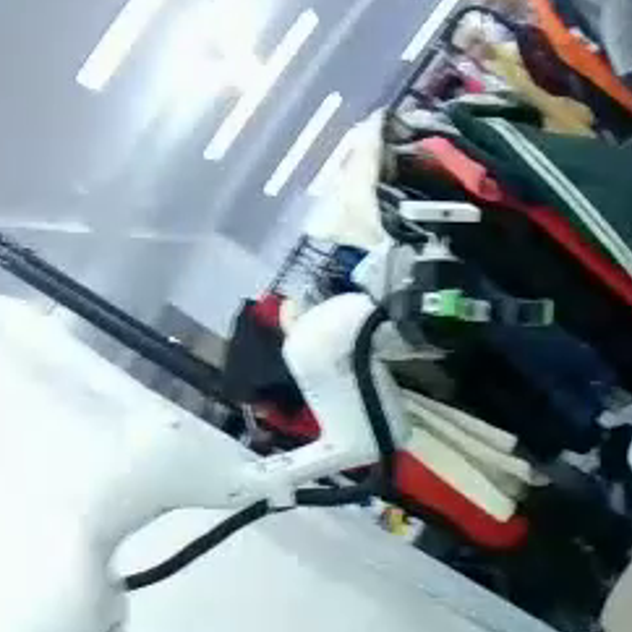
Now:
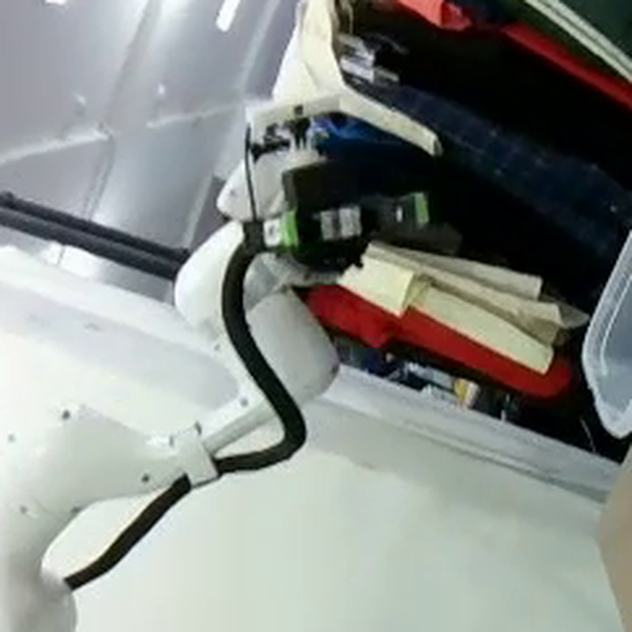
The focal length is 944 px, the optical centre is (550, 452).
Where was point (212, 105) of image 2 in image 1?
[183, 231]
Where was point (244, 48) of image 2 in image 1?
[219, 186]
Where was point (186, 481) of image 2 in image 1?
[264, 505]
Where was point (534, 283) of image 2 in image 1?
[509, 439]
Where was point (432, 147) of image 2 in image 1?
hidden
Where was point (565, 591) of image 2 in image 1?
out of view
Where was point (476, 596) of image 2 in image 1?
out of view
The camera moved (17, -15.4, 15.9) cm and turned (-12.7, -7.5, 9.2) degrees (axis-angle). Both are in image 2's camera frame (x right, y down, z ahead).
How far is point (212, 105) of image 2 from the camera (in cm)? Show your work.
Same point in image 1: (183, 231)
Lens distortion: too large to triangulate
Estimated depth ≈ 519.6 cm
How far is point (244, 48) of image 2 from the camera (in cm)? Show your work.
Same point in image 1: (219, 186)
Lens distortion: too large to triangulate
Estimated depth ≈ 530.1 cm
